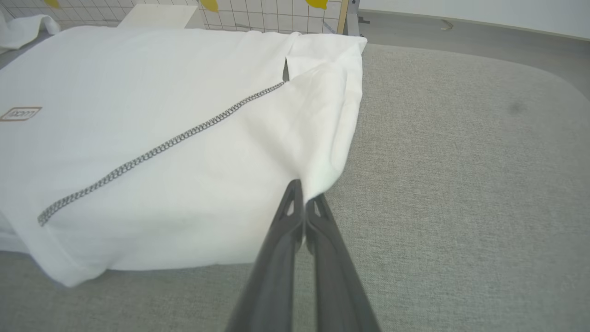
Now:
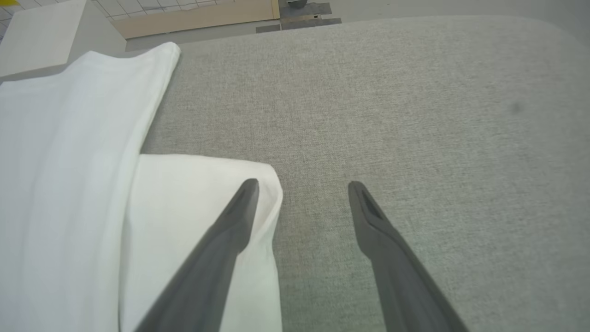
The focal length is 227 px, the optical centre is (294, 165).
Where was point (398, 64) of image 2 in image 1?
[451, 67]
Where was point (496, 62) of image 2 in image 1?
[514, 79]
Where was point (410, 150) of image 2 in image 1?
[458, 107]
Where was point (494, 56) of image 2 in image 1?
[513, 77]
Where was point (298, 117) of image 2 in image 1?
[390, 79]
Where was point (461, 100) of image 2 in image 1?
[490, 92]
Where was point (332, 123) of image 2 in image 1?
[411, 86]
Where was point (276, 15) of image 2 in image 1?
hidden
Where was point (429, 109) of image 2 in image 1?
[470, 92]
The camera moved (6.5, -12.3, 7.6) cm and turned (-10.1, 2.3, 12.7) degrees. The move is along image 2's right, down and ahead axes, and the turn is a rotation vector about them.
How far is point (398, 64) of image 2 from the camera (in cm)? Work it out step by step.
Same point in image 1: (451, 67)
Lens distortion: small
Corrected for the turn = (451, 67) rotated by (10.1, -2.3, -12.7) degrees = (423, -17)
Shift in y = -17 - 64 = -81 px
Pixels from centre = -17 - 165 = -182 px
Depth = (focal length * move down - pixels from centre * move ahead) / shift = (227 * (-12.3) - (-182) * 7.6) / (-81) = (-2792.1 - (-1383.2)) / (-81) = -1408.9 / (-81) = 17.4 cm
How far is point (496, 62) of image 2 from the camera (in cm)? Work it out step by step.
Same point in image 1: (514, 79)
Lens distortion: too large to triangulate
Estimated depth: about 17.0 cm
